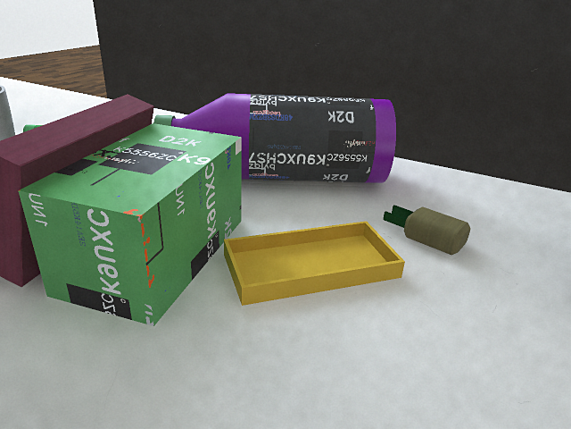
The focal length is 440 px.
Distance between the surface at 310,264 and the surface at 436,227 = 8.4cm
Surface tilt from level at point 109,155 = 0°
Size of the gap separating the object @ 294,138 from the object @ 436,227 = 3.9cm
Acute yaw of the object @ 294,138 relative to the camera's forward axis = 86°
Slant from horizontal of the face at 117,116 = 17°
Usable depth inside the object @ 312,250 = 0.9cm
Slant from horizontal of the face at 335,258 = 0°
